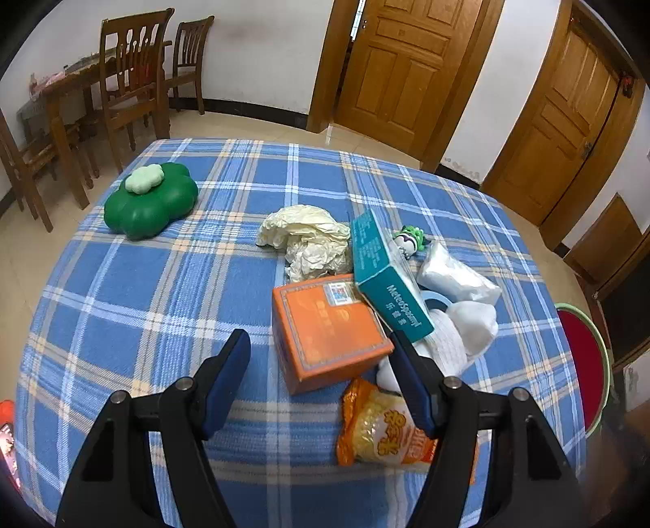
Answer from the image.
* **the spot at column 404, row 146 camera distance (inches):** 68
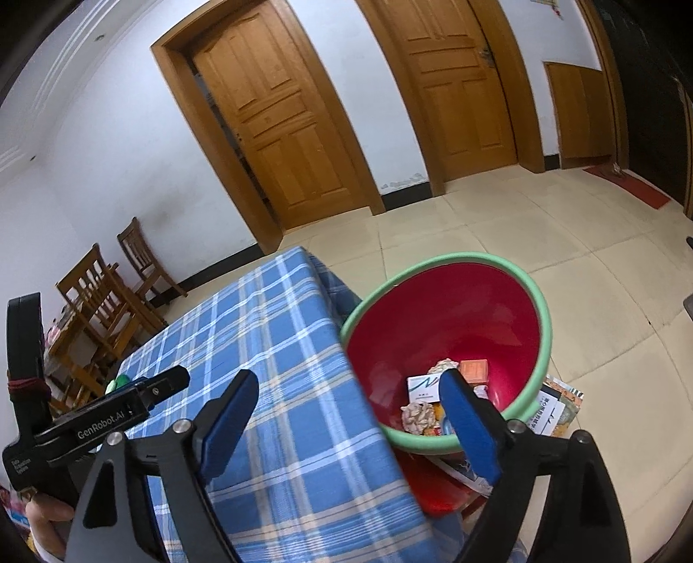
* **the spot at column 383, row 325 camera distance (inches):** 15
